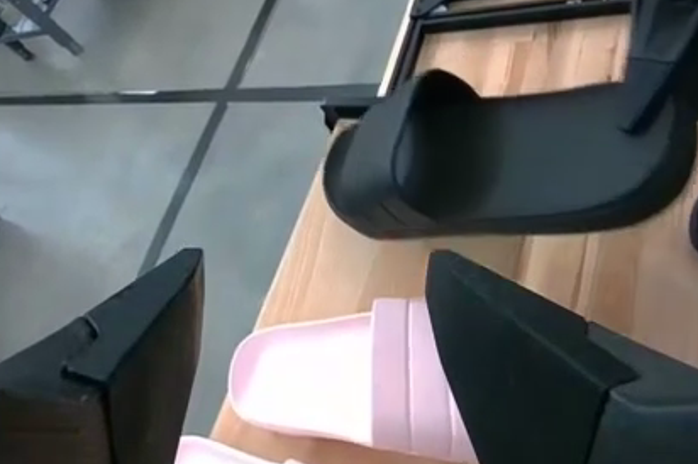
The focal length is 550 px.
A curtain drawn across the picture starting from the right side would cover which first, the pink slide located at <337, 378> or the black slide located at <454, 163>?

the black slide

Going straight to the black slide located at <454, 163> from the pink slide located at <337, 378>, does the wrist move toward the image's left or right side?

right

